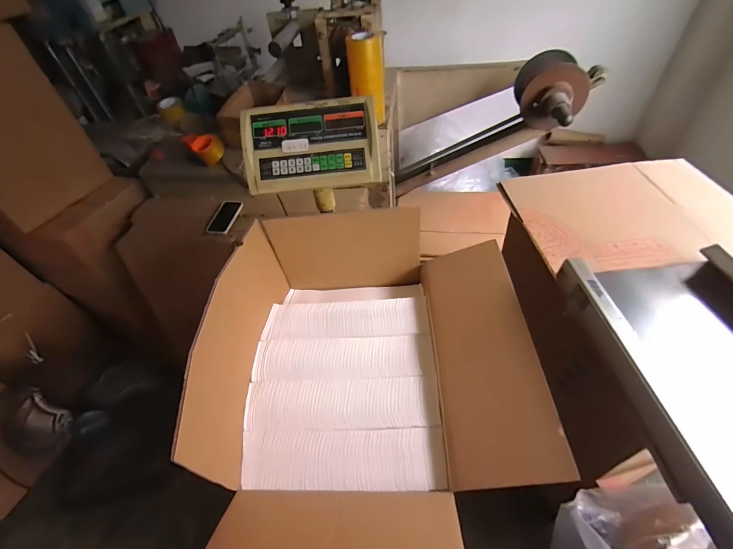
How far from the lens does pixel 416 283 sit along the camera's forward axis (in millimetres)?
894

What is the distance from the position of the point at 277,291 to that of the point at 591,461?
2.895 feet

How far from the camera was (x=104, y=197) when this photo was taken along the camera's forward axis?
128.1 cm

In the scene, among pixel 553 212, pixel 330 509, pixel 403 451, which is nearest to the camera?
pixel 330 509

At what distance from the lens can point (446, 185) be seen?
2.009 meters

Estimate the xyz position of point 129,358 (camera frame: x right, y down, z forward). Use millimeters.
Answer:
(-867, 306, 1284)

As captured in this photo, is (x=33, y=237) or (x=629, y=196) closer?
(x=629, y=196)

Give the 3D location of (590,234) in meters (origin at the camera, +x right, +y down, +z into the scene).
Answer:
(0.492, -0.087, 0.772)

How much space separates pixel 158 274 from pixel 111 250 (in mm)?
164

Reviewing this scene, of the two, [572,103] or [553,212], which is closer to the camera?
[553,212]

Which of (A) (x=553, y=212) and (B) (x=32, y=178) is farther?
(B) (x=32, y=178)

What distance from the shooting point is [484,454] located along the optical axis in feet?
1.804

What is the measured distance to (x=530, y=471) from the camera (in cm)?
50.0

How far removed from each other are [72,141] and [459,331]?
1.379m

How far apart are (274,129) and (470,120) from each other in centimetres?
170.8

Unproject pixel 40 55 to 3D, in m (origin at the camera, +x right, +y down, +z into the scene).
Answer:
(-1.199, -0.805, 1.294)

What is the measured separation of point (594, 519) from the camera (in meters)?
0.767

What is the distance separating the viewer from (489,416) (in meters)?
0.579

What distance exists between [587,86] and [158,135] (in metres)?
1.697

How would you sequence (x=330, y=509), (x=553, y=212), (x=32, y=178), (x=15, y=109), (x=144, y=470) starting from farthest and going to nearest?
(x=144, y=470), (x=32, y=178), (x=15, y=109), (x=553, y=212), (x=330, y=509)

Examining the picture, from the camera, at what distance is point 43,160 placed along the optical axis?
1120 mm

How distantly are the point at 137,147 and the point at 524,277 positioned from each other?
1.548 metres

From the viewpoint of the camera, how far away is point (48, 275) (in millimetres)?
1352
